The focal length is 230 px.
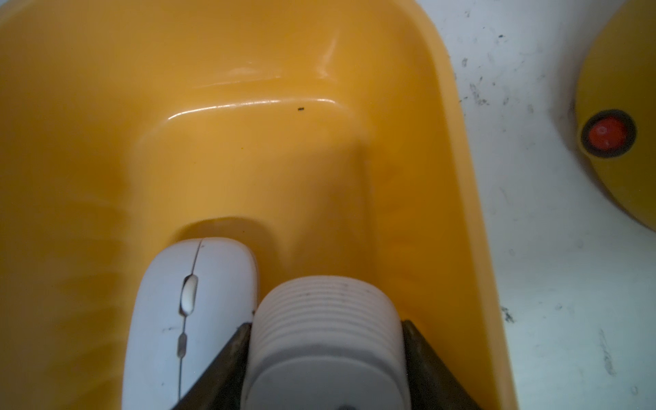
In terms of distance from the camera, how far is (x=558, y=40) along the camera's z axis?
0.496 feet

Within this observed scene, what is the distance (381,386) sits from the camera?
0.07m

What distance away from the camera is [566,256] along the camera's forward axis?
13.0 cm

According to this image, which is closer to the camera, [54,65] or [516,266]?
[54,65]

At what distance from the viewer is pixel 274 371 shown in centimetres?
6.6

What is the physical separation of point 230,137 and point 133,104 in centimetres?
4.7

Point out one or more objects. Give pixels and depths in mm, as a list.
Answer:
- white mouse (222, 301): 104 mm
- yellow box (248, 160): 133 mm

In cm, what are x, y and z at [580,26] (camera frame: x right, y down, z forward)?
(17.0, -10.9, 15.3)

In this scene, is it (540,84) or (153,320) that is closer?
(153,320)

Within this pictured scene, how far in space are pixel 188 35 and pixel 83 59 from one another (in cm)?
4.1

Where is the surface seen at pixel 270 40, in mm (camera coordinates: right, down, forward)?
(-24, -67, 102)

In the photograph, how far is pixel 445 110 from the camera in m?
0.07

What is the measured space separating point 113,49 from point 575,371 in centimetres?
26.4

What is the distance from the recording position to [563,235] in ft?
0.43

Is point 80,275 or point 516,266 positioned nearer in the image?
point 80,275

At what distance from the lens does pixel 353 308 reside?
0.07 metres

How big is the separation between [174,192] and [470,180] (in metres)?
0.14

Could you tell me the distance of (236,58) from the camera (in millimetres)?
110
